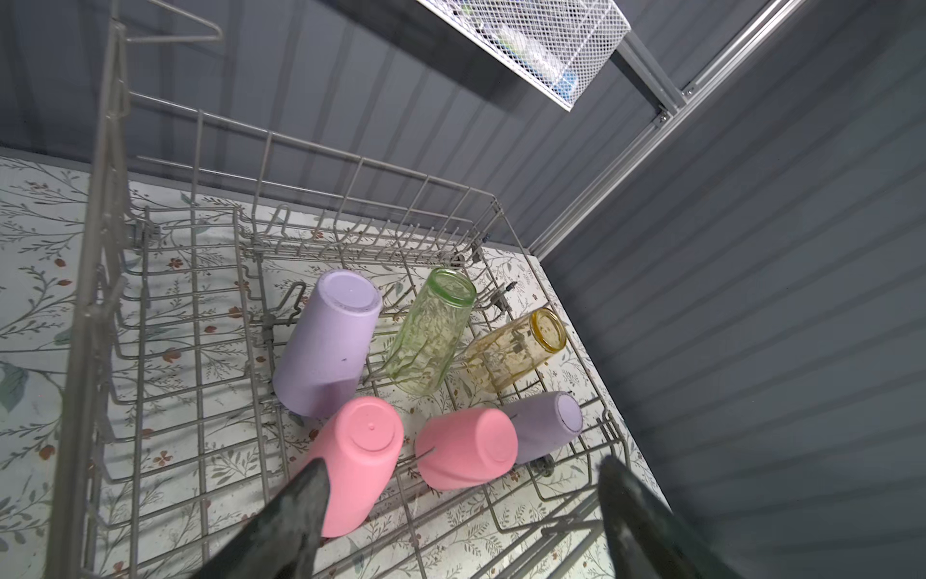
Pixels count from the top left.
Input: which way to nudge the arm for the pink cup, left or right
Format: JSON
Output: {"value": "left"}
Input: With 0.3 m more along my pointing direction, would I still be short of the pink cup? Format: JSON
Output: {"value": false}
